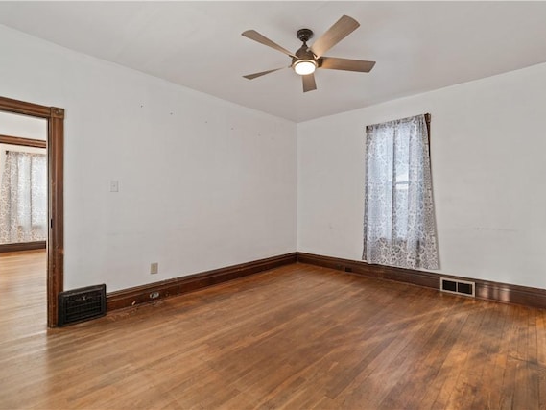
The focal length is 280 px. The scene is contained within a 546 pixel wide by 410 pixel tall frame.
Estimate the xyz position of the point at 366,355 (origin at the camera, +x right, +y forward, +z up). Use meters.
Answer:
(0.75, 2.24, -1.20)

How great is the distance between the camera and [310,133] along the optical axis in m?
5.42

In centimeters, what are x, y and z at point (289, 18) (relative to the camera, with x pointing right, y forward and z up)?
(14, 234, 154)

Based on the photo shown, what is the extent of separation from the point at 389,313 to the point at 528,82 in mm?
3088

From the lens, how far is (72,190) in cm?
298

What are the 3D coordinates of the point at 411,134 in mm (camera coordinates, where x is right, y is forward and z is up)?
(1995, 4008, 1009)

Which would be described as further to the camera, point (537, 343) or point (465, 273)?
point (465, 273)

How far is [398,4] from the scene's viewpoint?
2.15m

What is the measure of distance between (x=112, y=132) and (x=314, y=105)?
113 inches

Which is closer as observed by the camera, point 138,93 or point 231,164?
point 138,93

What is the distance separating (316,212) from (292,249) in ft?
2.83

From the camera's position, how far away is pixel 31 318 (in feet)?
9.85

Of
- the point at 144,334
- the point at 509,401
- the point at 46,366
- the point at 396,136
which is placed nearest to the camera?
the point at 509,401

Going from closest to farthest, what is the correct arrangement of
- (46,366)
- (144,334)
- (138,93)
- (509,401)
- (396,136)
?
(509,401) → (46,366) → (144,334) → (138,93) → (396,136)

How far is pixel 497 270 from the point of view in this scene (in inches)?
133

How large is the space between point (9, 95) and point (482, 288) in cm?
545

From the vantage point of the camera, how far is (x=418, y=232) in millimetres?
3923

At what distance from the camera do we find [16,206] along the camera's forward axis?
6744 mm

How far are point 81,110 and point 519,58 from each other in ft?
15.3

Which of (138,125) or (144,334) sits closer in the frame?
(144,334)

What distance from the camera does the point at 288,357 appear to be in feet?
7.31

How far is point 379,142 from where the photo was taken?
436 centimetres

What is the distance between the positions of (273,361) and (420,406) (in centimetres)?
102
